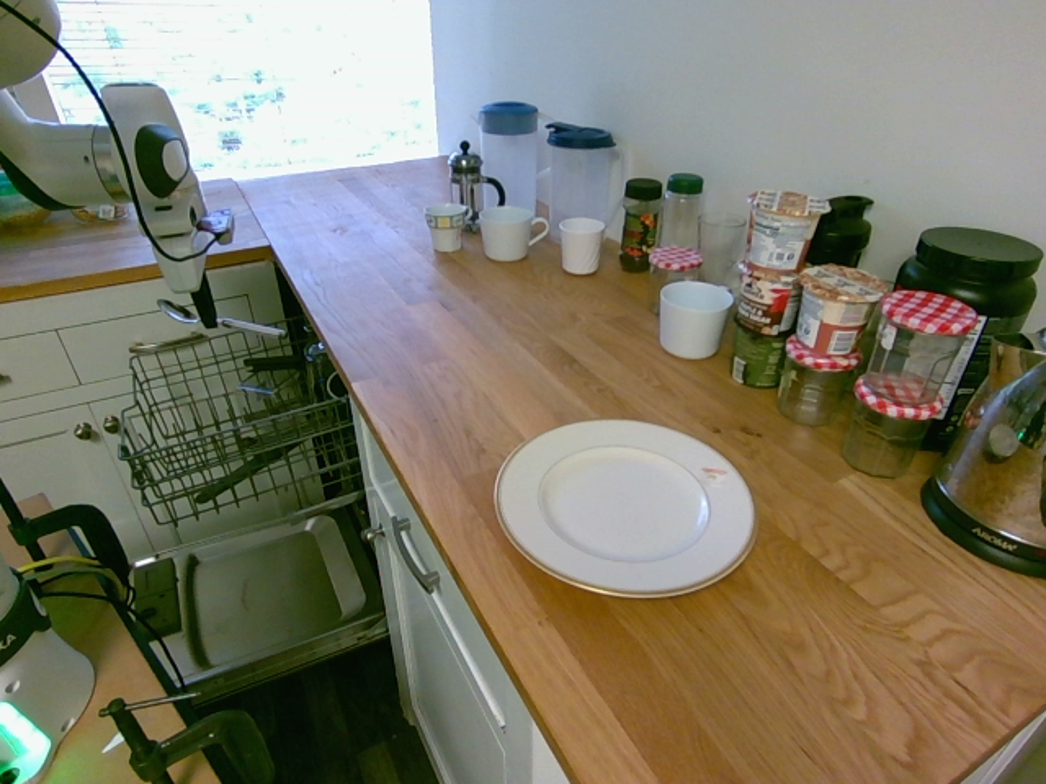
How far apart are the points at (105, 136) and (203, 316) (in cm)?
30.7
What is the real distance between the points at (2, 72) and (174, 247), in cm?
28.7
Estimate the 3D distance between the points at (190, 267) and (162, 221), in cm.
6.5
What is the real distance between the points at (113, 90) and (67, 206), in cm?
15.5
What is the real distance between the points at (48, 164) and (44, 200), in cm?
4.9
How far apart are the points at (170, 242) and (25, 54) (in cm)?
30.0
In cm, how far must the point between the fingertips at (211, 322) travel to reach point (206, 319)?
1.6
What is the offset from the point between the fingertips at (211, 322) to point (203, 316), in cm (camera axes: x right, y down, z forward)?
-0.2, -0.8, -2.1
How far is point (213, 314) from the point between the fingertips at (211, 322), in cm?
2.4
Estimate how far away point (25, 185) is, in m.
0.729
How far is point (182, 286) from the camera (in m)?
0.860
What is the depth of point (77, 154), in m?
0.725
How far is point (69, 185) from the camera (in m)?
0.738
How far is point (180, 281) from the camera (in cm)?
85.6
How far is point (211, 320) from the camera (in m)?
0.988
